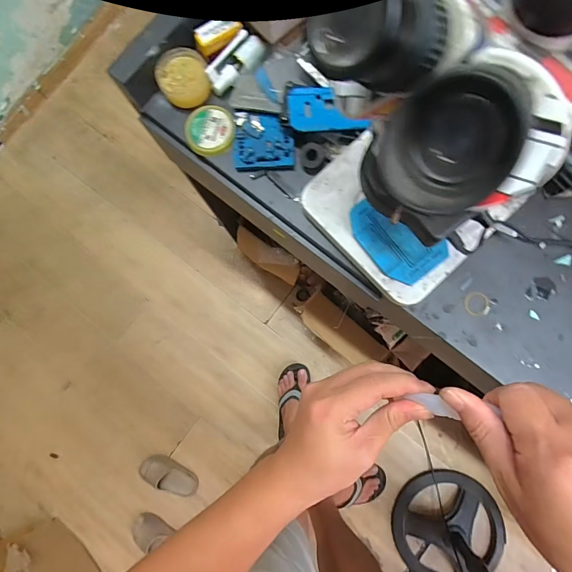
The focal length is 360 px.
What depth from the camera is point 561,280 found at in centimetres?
43.9

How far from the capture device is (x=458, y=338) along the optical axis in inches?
17.35

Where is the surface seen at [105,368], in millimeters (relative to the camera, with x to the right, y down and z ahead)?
(-634, 288, 1257)

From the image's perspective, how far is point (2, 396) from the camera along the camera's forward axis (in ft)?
4.019

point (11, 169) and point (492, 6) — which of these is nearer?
point (492, 6)

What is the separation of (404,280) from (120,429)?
116.5cm

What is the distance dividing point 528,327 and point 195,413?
3.495 ft

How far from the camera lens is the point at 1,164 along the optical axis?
134.7 cm

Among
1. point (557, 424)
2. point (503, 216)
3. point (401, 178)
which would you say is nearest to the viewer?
point (401, 178)

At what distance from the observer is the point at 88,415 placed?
1.220m

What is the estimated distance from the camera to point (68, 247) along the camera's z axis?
1316 mm

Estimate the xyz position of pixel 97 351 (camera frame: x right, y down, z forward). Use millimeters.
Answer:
(-667, 233, 1269)

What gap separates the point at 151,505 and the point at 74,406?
41.9cm

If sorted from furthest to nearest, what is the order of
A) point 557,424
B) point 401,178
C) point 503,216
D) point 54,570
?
point 54,570
point 503,216
point 557,424
point 401,178

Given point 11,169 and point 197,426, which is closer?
point 197,426

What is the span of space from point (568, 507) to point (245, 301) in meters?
1.104

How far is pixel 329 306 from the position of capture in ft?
3.328

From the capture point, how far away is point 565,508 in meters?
0.194

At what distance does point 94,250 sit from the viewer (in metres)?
1.322

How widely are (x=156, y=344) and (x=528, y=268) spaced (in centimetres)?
115.3

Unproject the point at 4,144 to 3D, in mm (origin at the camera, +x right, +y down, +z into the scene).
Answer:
(-1059, -532, 1348)

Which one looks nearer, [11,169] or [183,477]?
[183,477]

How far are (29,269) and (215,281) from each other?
683mm
